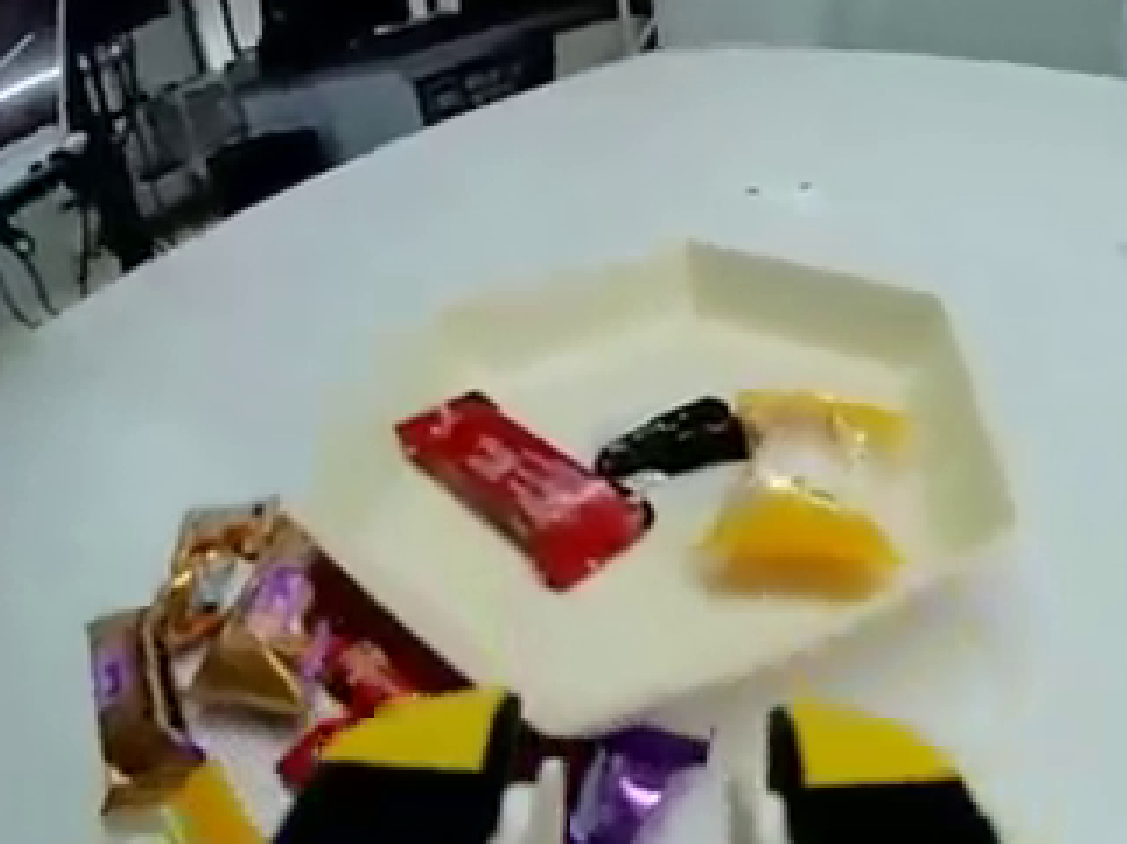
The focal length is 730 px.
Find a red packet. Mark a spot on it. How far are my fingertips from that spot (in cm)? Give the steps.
Where the fingertips would meet: at (698, 664), depth ≈ 12.8 cm
Red packet: at (540, 499), depth ≈ 20.8 cm
Forward = object depth − fingertip depth = 20.8 − 12.8 = 8.0 cm
Right of the fingertips ≈ -3.9 cm
Down from the fingertips ≈ -1.7 cm
Distance = √(forward² + right² + down²) = √(8.0² + (-3.9)² + (-1.7)²) = 9.1 cm
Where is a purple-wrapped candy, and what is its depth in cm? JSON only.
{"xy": [642, 765], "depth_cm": 14.1}
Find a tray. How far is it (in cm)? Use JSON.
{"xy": [586, 351], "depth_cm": 30.2}
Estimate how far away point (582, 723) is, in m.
0.129
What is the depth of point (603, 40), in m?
2.451
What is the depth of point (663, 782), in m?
0.139
